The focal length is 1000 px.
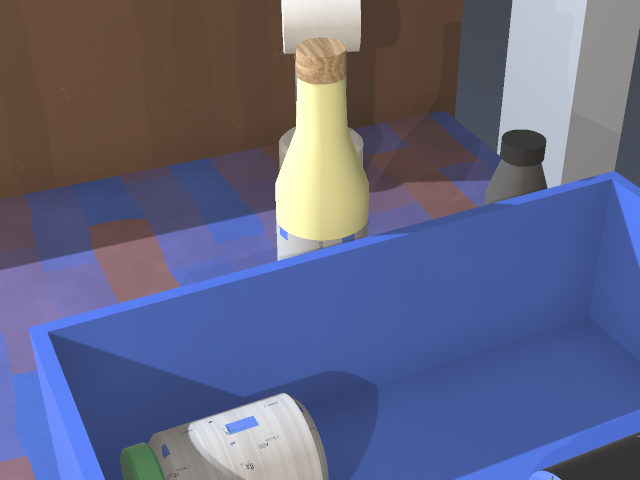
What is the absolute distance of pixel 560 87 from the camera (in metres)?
1.793

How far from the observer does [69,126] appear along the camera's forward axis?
0.886 metres

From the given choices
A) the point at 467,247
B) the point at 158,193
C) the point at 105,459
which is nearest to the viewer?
the point at 105,459

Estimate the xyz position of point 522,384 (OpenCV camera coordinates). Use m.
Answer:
(0.138, 0.098, 0.678)

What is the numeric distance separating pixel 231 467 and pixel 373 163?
0.467m

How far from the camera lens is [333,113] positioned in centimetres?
59.5

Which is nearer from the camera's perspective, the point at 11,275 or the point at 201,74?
the point at 11,275

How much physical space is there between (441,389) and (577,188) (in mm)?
163

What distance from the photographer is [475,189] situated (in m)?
0.904

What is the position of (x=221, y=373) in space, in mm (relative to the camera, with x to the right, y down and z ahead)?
(-60, 82, 611)

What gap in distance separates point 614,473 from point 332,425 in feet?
0.627

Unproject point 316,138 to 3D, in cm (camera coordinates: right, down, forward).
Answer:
(-0.2, -6.1, 60.2)

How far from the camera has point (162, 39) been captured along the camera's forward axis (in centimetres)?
87.9

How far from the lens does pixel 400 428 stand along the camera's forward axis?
643 millimetres

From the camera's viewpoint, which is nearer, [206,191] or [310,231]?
[310,231]

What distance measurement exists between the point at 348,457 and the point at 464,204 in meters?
0.328

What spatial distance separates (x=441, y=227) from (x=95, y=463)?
0.892 ft

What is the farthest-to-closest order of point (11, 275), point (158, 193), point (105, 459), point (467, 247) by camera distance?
point (158, 193) > point (11, 275) > point (467, 247) > point (105, 459)

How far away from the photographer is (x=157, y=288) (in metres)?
0.779

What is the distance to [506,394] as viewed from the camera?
670 mm

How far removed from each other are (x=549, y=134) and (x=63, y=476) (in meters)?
1.445

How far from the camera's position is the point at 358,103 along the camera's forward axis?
3.262 ft

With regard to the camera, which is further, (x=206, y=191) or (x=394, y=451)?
(x=206, y=191)
